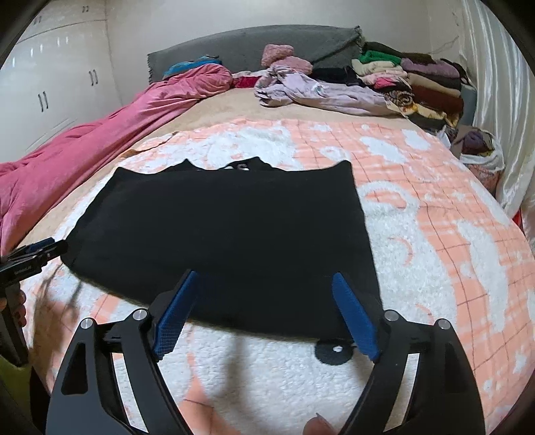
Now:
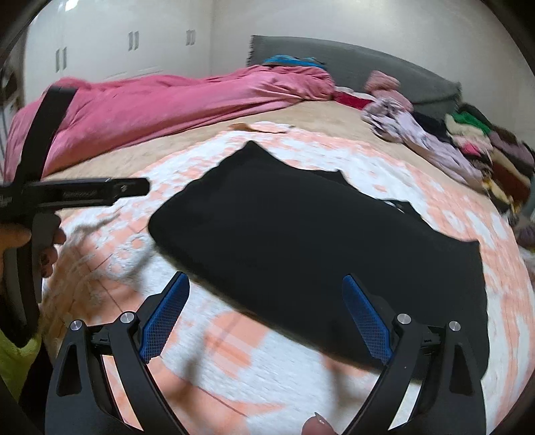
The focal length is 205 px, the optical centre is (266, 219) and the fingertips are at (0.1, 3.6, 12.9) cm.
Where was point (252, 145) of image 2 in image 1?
[120, 170]
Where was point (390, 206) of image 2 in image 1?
[229, 170]
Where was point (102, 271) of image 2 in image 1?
[55, 307]
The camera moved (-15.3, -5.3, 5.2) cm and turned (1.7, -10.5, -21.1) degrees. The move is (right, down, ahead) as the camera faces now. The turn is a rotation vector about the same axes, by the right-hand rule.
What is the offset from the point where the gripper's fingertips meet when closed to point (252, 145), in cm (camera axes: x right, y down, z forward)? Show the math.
Match in image 1: (120, 170)
Lens distortion: too large to triangulate
Depth by eye: about 31.2 cm
Right of the camera: about -2.1 cm
Down from the camera: about -11.9 cm
From the fingertips = (right, down, depth) - fingertips = (-2.1, -11.9, 31.2) - (0.1, 3.6, 12.9) = (-2.2, -15.5, 18.3) cm
Between the fingers? no
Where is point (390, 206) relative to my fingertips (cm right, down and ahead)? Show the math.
Match in image 1: (229, 170)
Lens distortion: too large to triangulate
Depth by eye: about 25.5 cm
Right of the camera: about 17.9 cm
Down from the camera: about -1.8 cm
From the fingertips = (right, down, depth) - fingertips = (17.9, -1.8, 25.5) - (0.1, 3.6, 12.9) = (17.8, -5.4, 12.6) cm
Between the fingers? no
